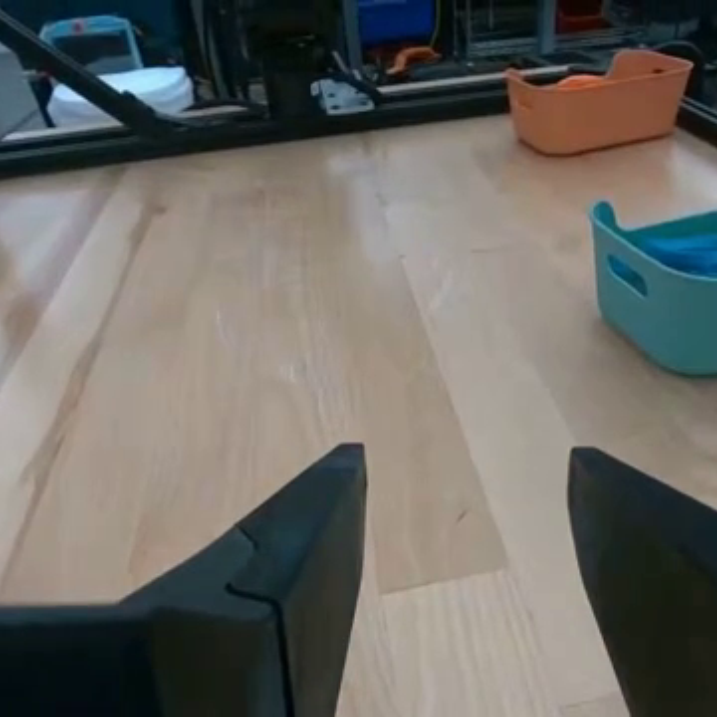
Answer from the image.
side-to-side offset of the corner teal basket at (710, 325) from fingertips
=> Estimate: 12.1 centimetres right.
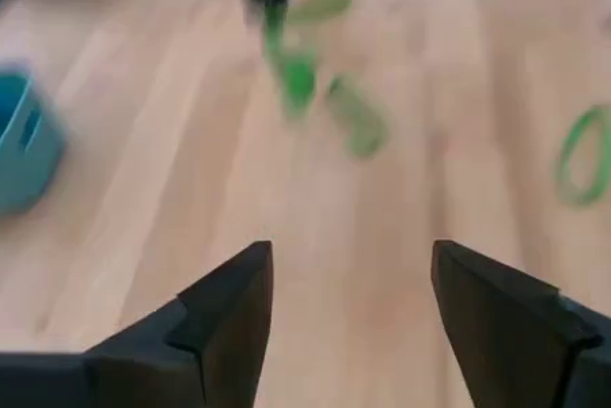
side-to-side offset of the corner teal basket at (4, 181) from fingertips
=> Estimate: 22.0 centimetres left.
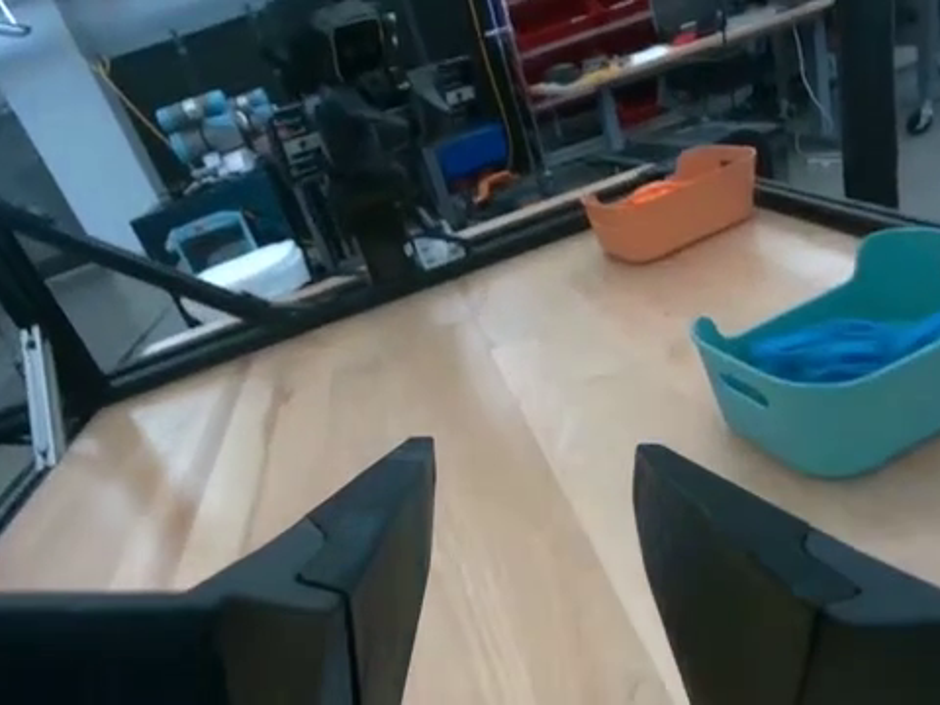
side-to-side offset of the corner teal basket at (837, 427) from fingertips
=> Estimate: 14.0 centimetres right.
